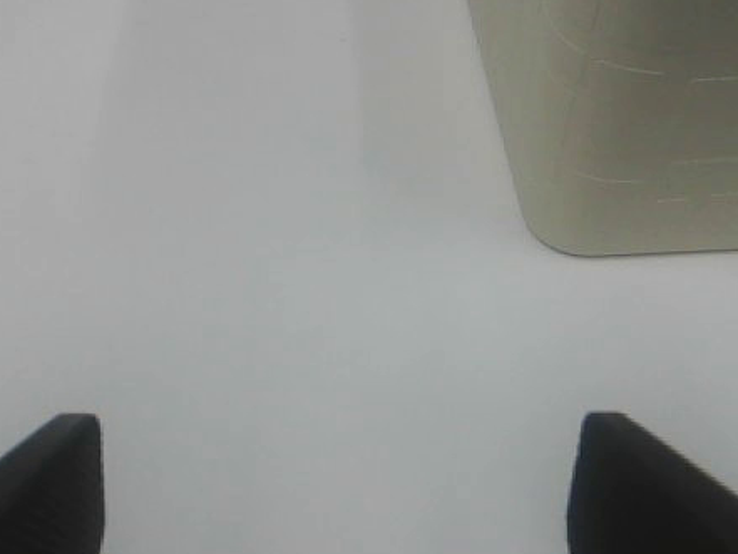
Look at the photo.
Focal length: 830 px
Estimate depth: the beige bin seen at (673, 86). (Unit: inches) approx. 13.7 inches
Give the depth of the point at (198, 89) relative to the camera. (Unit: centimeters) approx. 52.2 centimeters
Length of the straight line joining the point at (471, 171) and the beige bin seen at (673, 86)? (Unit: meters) approx. 0.153 meters
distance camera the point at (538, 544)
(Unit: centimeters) approx. 35.4 centimeters
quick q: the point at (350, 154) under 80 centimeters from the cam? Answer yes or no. yes
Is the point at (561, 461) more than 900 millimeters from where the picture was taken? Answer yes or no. no
